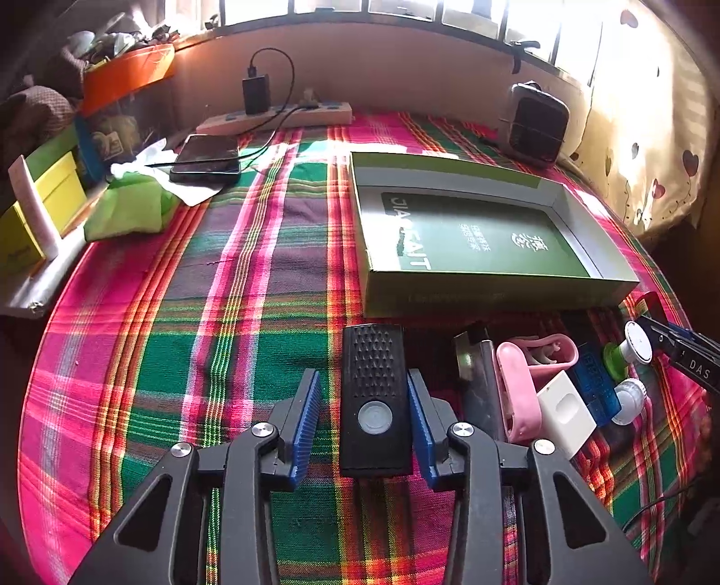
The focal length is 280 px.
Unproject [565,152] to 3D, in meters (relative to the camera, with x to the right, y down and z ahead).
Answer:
(0.501, -0.372, 0.456)

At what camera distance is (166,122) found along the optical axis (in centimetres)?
37.6

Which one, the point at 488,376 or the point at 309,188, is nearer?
the point at 488,376

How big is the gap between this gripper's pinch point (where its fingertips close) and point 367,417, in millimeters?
29

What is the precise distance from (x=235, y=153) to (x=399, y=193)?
0.202 m

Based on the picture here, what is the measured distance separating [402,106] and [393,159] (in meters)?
0.363

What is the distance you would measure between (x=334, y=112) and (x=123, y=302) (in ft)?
1.263

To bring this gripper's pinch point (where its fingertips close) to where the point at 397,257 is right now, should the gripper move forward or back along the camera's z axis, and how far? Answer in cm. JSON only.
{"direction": "forward", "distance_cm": 4.9}

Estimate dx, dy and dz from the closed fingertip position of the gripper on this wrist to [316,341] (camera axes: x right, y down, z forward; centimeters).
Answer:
(-2.2, -1.6, 1.1)

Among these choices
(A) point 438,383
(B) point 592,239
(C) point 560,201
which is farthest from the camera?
(C) point 560,201

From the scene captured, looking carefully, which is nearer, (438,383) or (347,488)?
(347,488)

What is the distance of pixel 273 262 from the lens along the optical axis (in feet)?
0.569

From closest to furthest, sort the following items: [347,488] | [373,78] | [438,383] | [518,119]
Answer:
[347,488] < [438,383] < [518,119] < [373,78]

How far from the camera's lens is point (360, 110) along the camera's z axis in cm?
43.6

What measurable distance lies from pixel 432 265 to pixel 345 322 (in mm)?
72

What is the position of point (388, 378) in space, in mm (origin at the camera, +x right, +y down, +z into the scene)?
(12, 30, 112)

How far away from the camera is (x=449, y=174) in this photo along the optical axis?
0.749 feet

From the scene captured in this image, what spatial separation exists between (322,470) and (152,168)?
27.0 cm

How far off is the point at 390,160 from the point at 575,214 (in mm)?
208

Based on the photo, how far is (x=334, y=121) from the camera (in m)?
0.364

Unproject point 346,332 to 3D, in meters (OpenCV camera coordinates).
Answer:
(-0.006, 0.012, 0.127)

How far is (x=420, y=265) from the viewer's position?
177 mm

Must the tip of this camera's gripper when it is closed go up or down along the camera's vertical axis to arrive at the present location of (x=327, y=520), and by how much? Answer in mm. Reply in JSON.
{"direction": "down", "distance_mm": 55}

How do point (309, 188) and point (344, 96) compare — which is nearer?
point (309, 188)

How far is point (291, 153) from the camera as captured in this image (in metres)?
0.287

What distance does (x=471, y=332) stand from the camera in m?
0.133

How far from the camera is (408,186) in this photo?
23.6cm
